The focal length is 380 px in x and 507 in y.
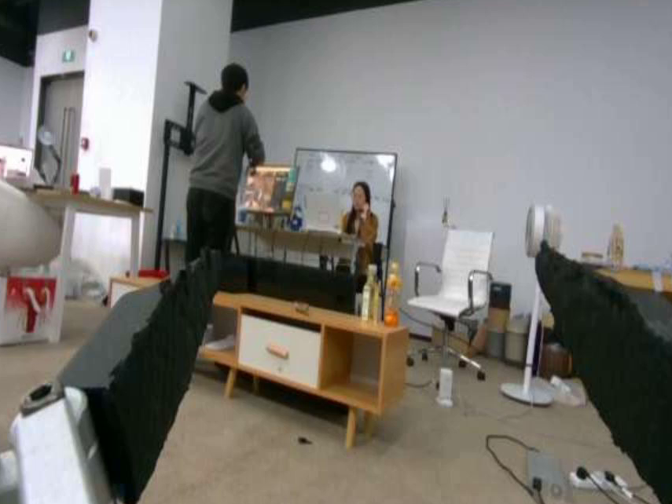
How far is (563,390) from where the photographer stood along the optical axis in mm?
2470

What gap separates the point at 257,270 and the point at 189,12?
10.649 feet

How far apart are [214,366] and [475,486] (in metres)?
1.610

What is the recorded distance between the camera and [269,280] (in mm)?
2102

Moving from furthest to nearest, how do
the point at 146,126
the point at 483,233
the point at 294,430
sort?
the point at 146,126, the point at 483,233, the point at 294,430

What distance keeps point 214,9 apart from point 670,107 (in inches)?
191.36

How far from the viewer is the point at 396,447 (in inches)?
63.54

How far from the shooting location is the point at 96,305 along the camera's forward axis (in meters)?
3.656

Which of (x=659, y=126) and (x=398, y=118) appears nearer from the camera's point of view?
(x=659, y=126)

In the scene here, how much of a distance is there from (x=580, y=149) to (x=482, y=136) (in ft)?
3.164

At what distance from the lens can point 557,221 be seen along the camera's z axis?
2459 mm

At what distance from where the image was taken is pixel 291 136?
17.725 ft

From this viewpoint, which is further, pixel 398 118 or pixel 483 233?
pixel 398 118

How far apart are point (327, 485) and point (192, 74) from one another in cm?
407.6

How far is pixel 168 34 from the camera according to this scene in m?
4.096

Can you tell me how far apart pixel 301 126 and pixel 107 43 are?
2.320 meters

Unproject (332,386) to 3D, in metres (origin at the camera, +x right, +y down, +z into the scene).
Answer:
(-0.010, 0.443, 1.682)

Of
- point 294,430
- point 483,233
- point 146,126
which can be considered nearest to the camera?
point 294,430

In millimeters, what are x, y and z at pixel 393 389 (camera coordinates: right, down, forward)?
(242, 430, 1583)

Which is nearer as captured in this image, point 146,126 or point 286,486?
point 286,486

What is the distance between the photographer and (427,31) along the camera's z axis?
15.061 feet

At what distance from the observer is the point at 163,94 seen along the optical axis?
4054 millimetres

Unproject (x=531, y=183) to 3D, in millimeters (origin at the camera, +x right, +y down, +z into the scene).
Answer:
(2062, -546, 3957)
